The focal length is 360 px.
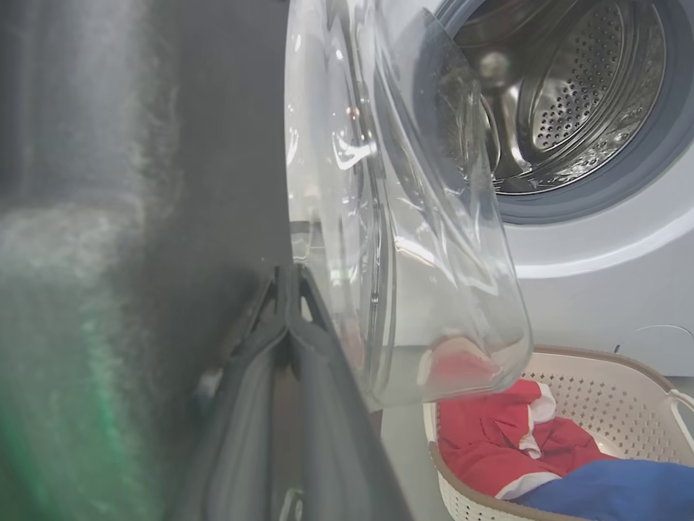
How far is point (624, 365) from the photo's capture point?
518 millimetres

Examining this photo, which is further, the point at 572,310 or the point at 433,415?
the point at 572,310

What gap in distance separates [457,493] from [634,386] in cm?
30.2

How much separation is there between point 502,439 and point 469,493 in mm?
139

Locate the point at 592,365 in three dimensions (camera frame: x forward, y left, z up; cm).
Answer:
(53.9, -34.7, -14.8)

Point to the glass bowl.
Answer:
[408,254]

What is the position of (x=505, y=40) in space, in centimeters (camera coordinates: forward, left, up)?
(71.0, -31.1, 43.2)

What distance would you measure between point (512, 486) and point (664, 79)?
0.500 meters

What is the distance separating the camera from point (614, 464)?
386 millimetres

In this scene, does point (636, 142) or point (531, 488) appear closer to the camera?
point (531, 488)

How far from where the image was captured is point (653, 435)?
19.09 inches

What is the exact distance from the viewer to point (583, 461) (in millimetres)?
508

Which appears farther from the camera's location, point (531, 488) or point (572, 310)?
point (572, 310)

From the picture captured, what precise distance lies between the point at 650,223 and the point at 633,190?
0.057 m

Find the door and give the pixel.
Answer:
(447,251)

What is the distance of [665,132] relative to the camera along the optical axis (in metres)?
0.452

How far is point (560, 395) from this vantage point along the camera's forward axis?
1.864 feet

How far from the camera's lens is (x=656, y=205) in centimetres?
49.1

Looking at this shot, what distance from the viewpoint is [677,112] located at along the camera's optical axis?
435 mm
